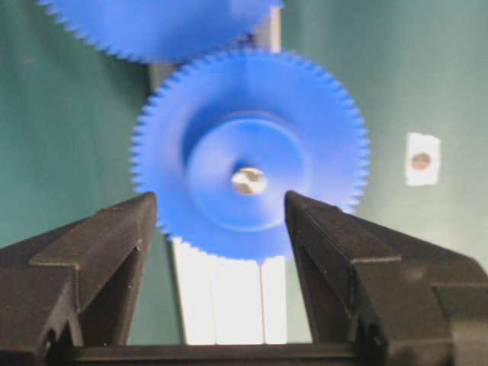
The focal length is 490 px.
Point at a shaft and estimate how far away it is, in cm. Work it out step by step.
Pixel: (248, 180)
Endpoints: (232, 181), (266, 181)
Apparent size = 266 − 232 = 34 px
Real size ≈ 1.4 cm
Depth = focal length × real size ÷ apparent size = 490 × 1.4 ÷ 34 = 20.2 cm
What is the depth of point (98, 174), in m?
0.293
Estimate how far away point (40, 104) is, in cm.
27.6
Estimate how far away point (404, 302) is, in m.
0.083
